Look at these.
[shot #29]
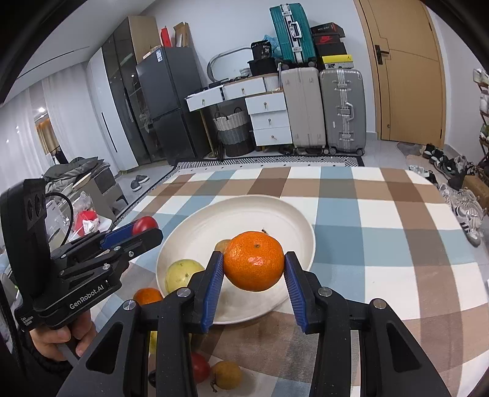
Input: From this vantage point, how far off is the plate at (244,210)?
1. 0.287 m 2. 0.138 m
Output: 1.
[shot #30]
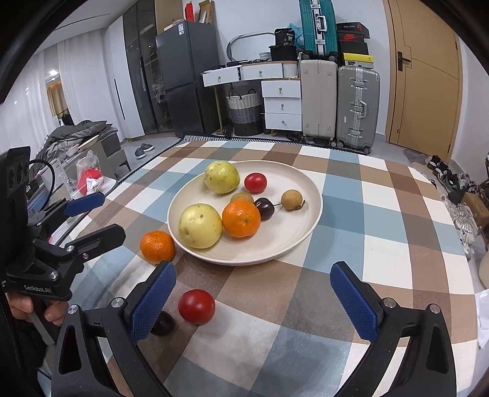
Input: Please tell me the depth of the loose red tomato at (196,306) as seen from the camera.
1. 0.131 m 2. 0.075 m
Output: 1.
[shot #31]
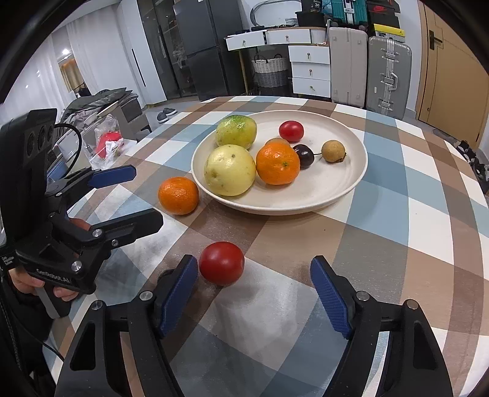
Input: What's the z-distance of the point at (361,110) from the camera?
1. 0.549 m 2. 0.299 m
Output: 2.
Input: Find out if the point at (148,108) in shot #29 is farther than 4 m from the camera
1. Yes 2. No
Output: 2.
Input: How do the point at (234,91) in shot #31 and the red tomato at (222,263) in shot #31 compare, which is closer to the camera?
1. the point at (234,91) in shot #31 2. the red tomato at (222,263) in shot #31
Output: 2.
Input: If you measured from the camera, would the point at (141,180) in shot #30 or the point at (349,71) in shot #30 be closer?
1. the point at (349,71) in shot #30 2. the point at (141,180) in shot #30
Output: 2.
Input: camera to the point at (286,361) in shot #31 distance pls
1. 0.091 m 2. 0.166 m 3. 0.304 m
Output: 1.
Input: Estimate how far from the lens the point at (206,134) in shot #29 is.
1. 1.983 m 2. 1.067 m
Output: 1.
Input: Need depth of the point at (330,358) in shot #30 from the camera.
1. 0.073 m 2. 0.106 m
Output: 2.
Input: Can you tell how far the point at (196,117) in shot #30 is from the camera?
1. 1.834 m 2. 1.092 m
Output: 1.
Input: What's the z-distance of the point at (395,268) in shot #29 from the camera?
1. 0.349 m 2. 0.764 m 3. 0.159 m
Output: 3.
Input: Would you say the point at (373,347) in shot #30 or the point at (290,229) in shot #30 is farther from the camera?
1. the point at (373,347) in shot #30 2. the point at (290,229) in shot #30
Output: 2.
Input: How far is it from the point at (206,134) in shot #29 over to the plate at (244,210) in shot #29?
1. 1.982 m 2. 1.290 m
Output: 1.
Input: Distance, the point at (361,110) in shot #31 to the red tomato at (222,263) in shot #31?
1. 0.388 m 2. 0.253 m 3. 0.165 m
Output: 1.
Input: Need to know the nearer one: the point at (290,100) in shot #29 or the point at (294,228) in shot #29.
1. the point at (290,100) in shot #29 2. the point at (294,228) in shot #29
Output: 2.
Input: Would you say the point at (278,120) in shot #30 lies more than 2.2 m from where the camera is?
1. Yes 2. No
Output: 2.
